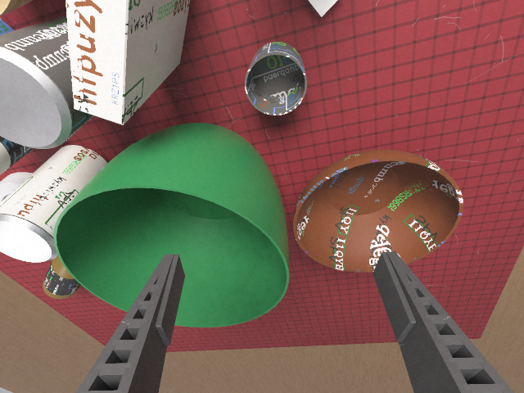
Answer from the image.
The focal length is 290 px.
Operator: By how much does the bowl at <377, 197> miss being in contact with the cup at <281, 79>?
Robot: 6.3 cm.
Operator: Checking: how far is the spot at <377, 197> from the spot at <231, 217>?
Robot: 18.7 cm.
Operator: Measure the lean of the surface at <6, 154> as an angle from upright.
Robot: 0 deg.
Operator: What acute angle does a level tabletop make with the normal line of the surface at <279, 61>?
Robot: 90 deg.
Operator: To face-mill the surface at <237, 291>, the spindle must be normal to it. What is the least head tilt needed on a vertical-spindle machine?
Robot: 87 deg.
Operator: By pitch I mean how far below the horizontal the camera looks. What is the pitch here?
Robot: 49 deg.
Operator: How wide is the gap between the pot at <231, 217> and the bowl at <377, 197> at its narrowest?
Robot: 1.1 cm.
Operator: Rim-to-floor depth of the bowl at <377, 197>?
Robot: 5.6 cm.
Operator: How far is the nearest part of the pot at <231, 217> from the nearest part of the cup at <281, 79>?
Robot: 3.5 cm.
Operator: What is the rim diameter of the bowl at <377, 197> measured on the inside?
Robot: 15.9 cm.
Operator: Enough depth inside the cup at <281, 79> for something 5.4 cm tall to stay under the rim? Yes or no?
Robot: No.
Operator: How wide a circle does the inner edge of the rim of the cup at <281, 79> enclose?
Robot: 4.8 cm.
